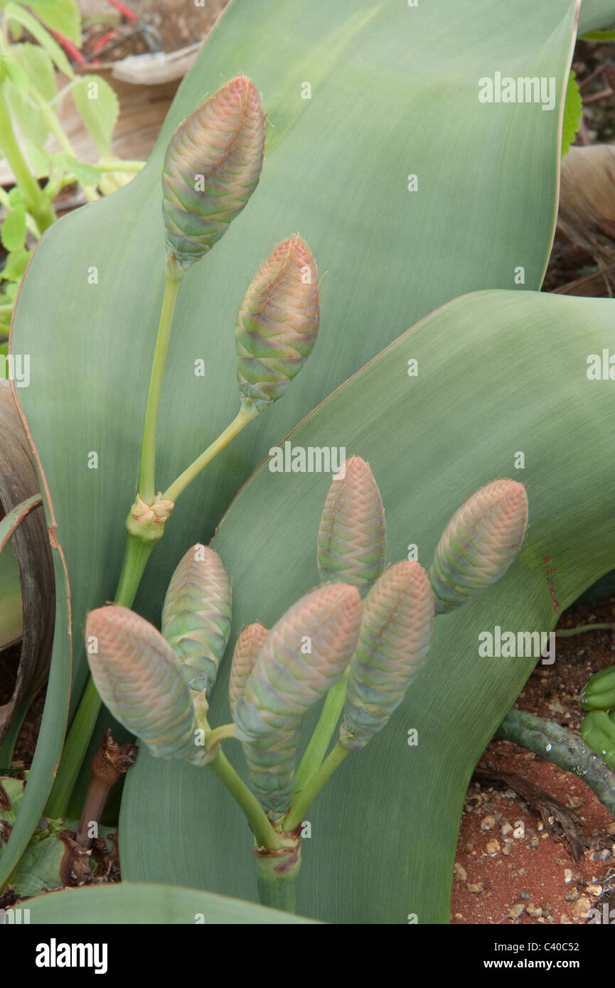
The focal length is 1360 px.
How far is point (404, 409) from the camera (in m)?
0.42
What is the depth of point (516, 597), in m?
0.43
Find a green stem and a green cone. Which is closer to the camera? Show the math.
Green stem: pixel (156, 390), depth ≈ 39.0 cm
Green cone: pixel (293, 686), depth ≈ 30.1 cm
Compare the depths: 30.1 < 39.0
Answer: green cone
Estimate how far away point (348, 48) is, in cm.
50.0
